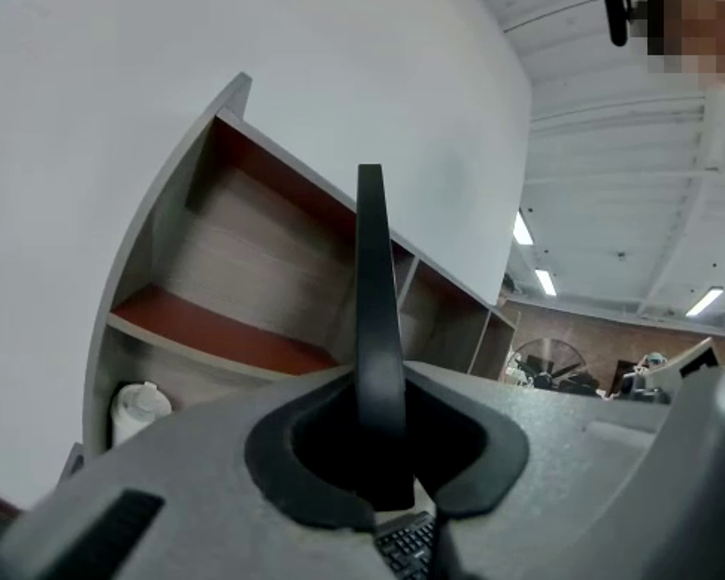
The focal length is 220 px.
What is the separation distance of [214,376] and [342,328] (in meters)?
0.226

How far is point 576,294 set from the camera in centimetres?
369.4

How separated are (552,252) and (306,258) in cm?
397.0

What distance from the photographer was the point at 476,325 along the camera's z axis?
0.516 meters

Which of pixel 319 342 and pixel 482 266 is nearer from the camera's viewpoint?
pixel 319 342

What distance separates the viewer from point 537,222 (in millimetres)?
2385

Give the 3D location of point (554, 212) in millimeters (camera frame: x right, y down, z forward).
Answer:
(2283, -858, 2042)

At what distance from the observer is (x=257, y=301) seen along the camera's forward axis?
0.342m

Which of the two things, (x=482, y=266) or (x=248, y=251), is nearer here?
(x=248, y=251)

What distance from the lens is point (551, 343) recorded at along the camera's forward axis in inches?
73.06

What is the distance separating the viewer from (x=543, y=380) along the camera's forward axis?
4.959ft

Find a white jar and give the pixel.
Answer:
(139, 412)

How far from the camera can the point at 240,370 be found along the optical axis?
220 millimetres

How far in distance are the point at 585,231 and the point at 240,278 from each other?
11.377 feet

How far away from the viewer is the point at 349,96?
0.341m

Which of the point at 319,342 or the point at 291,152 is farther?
the point at 319,342

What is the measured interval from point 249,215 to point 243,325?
164mm

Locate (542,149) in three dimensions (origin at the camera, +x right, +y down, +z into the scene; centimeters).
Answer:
(158.9, -119.5, 139.2)
